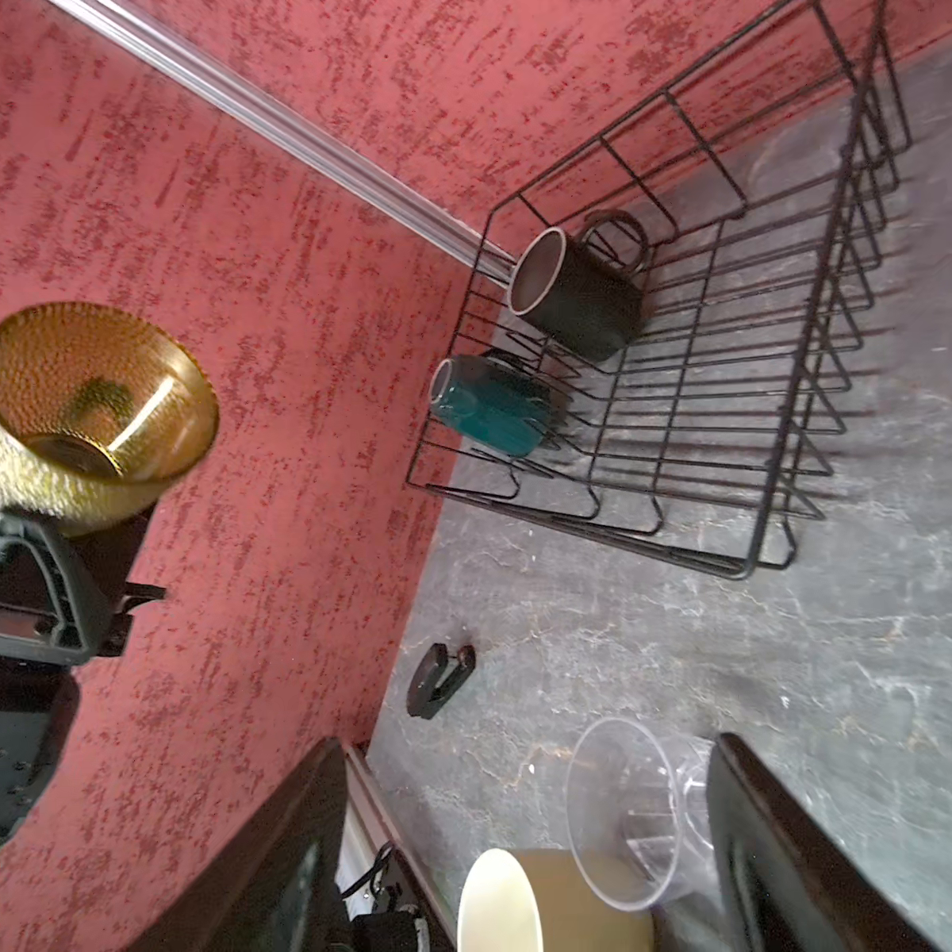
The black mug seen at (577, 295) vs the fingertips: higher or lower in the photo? higher
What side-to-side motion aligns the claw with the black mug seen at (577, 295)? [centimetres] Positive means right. +4.7
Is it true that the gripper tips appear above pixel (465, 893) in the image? yes
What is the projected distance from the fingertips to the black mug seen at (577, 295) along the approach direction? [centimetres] 41.5
